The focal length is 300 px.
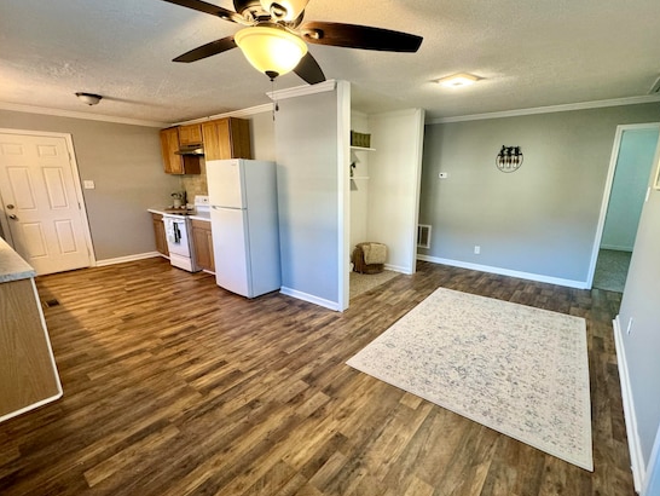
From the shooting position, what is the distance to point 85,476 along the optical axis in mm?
1580

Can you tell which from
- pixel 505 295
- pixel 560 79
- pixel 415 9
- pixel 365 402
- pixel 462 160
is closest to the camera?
pixel 415 9

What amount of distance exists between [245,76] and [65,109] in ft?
11.4

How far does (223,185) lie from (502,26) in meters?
3.02

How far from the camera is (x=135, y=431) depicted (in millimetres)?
1845

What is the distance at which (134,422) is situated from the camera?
1910mm

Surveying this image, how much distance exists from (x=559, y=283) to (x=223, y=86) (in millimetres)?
4874

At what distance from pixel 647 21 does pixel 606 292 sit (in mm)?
3416

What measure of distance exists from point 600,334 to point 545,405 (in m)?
1.50

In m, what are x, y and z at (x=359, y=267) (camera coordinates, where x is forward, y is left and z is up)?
(4.74, -0.49, -0.32)

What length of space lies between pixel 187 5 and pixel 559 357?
332 centimetres

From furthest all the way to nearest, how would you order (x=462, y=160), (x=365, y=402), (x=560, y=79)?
(x=462, y=160), (x=560, y=79), (x=365, y=402)

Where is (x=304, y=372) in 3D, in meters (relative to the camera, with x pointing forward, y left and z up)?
(2.34, 0.19, -0.96)

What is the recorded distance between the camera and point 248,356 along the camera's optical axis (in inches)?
101

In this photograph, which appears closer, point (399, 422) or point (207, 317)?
point (399, 422)

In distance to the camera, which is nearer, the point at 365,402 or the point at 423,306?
the point at 365,402

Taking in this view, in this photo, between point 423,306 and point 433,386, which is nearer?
point 433,386

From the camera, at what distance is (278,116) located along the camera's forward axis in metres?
3.53

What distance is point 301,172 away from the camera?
11.3 ft

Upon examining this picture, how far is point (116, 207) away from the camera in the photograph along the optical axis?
207 inches

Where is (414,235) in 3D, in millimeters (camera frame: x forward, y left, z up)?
(4569, -1308, 189)

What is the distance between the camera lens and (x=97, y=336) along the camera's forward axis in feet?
9.57

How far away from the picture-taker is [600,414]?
184 centimetres
